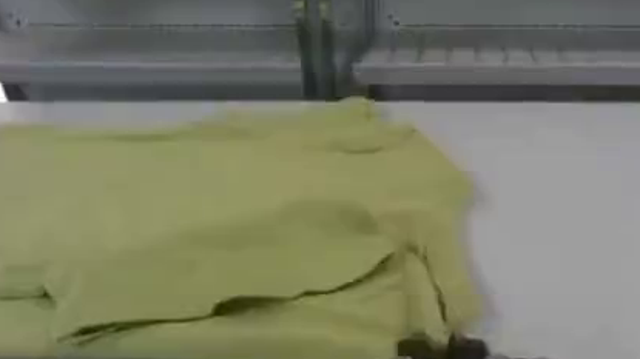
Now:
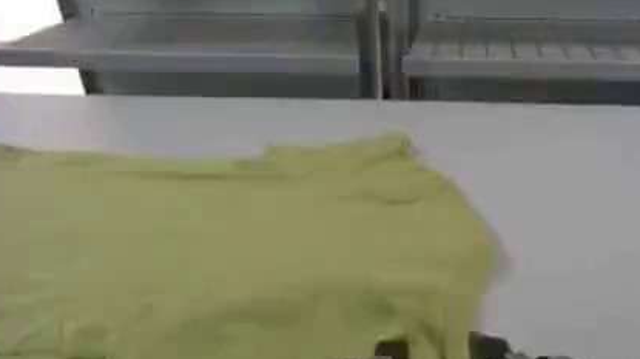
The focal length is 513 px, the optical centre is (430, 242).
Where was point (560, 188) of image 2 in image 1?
[515, 198]
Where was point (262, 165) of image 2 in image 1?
[127, 178]
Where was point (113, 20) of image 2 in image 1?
[41, 33]
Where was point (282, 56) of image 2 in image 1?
[219, 65]
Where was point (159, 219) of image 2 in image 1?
out of view
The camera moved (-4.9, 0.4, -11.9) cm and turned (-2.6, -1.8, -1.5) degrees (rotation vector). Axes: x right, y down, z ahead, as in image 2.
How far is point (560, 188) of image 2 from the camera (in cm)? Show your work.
Match in image 1: (515, 198)
Lens distortion: small
Without the rotation = (515, 198) rotated by (2.6, 1.8, 1.5) degrees = (534, 177)
Shift in x = 534 - 560 = -26 px
Pixels from centre = 534 - 430 = 104 px
Depth = (focal length * move right - pixels from centre * move ahead) / shift = (513 * (-4.9) - 104 * (-11.9)) / (-26) = (-2513.7 - (-1237.6)) / (-26) = -1276.1 / (-26) = 49.1 cm
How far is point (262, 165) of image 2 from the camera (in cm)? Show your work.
Match in image 1: (127, 178)
Lens distortion: small
Without the rotation = (127, 178) rotated by (2.6, 1.8, 1.5) degrees = (148, 148)
Shift in x = 148 - 262 = -114 px
Pixels from centre = 148 - 430 = -282 px
Depth = (focal length * move right - pixels from centre * move ahead) / shift = (513 * (-4.9) - (-282) * (-11.9)) / (-114) = (-2513.7 - 3355.8) / (-114) = -5869.5 / (-114) = 51.5 cm
